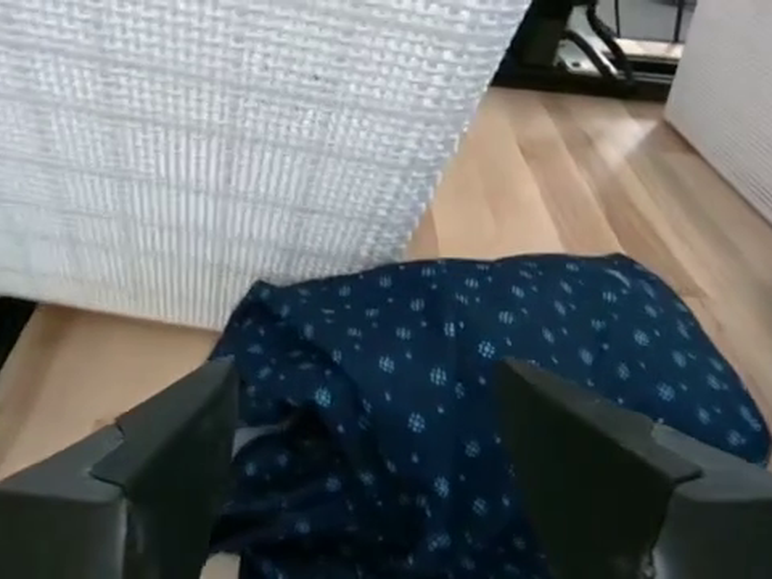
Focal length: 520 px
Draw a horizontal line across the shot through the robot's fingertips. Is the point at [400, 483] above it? no
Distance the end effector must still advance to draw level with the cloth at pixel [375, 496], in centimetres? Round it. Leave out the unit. 3
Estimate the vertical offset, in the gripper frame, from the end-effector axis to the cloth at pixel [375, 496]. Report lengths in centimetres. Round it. down 5
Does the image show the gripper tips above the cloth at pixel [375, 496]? yes
